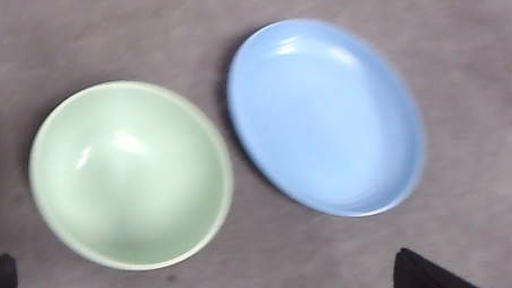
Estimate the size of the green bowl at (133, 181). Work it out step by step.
Physical size ≈ 14.0 cm
Edge pixels: (29, 175), (232, 175)
Apparent size = 232 − 29 = 203 px
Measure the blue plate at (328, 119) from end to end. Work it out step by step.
Physical size ≈ 20.2 cm
Edge pixels: (247, 39), (405, 197)
Apparent size = √((405 − 247)² + (197 − 39)²) = 223 px
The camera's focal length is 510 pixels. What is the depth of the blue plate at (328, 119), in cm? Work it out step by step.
Distance = focal length × physical size ÷ apparent size = 510 × 20.2 ÷ 223 = 46.2 cm
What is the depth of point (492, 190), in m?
0.533
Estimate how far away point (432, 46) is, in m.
0.596
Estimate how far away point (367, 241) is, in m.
0.455
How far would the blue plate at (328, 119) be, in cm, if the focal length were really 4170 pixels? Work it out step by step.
Distance = focal length × physical size ÷ apparent size = 4170 × 20.2 ÷ 223 = 377.7 cm
